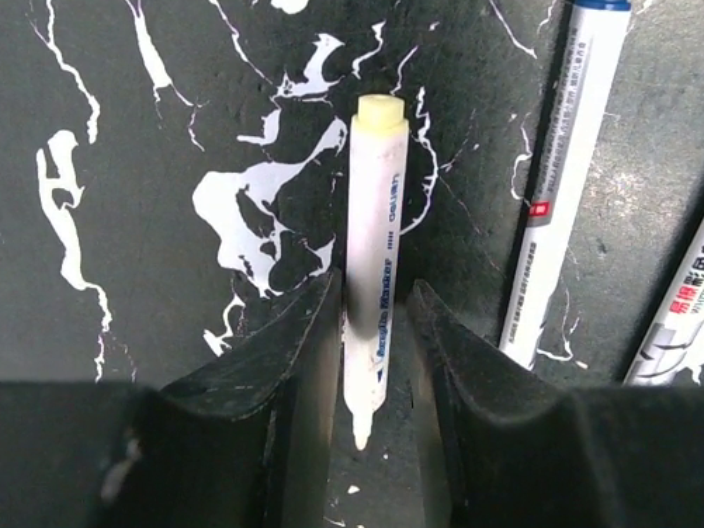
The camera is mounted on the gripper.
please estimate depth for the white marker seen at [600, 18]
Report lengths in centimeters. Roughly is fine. 10 cm
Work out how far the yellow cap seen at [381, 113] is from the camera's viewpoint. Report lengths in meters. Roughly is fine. 0.12 m
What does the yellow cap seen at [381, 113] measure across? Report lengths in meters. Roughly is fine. 0.01 m
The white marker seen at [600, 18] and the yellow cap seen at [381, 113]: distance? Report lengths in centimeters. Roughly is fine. 5 cm
